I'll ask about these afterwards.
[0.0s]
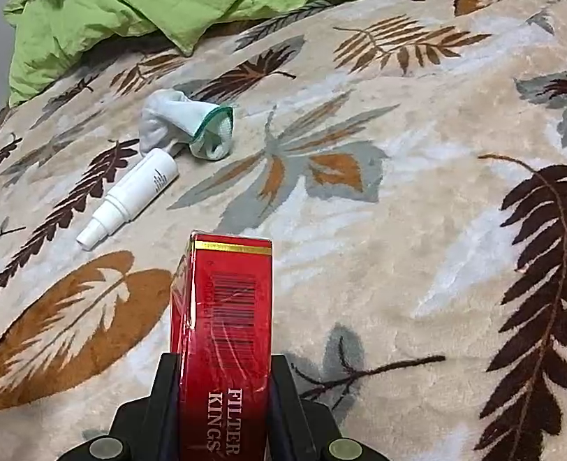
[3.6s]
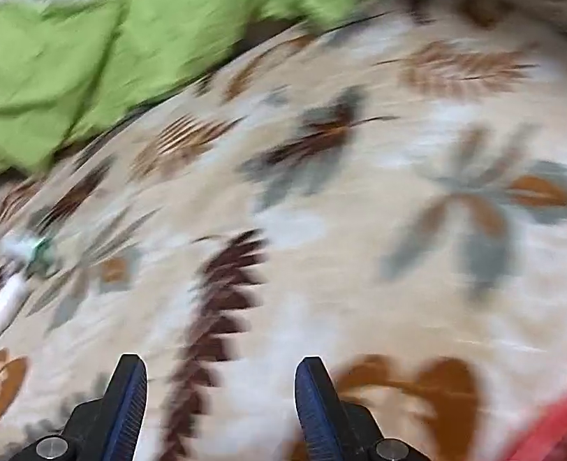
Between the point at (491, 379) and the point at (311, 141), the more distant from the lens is the point at (311, 141).
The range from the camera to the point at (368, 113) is 15.8 inches.
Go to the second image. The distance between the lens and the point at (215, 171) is 17.2 inches.
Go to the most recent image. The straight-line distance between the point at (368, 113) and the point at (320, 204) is 5.0 inches.
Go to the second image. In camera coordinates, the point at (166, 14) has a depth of 25.0 inches.
